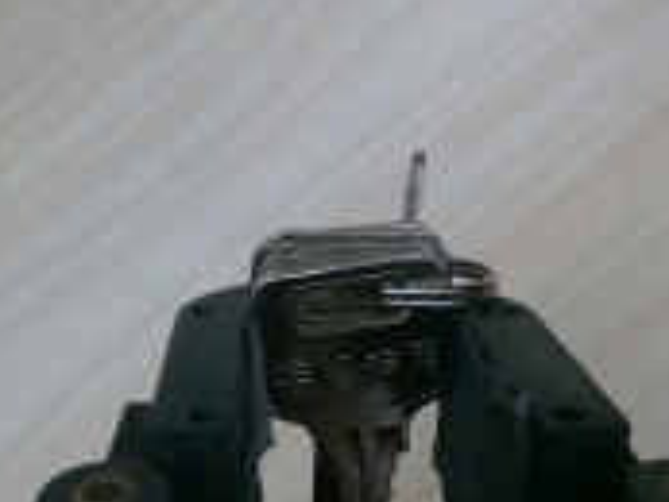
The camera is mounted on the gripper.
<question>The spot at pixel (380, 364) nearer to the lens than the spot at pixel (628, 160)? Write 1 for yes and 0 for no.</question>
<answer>1</answer>
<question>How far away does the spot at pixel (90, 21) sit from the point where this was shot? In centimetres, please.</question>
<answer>24.5 centimetres.</answer>
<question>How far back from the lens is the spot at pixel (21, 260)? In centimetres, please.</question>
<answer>23.4 centimetres.</answer>
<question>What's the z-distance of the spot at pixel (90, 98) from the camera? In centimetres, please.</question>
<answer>24.1 centimetres.</answer>
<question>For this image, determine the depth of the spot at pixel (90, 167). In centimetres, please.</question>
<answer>23.8 centimetres.</answer>
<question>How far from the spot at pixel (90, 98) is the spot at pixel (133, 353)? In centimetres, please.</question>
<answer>7.5 centimetres.</answer>
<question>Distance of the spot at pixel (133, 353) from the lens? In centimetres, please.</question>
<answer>22.9 centimetres.</answer>
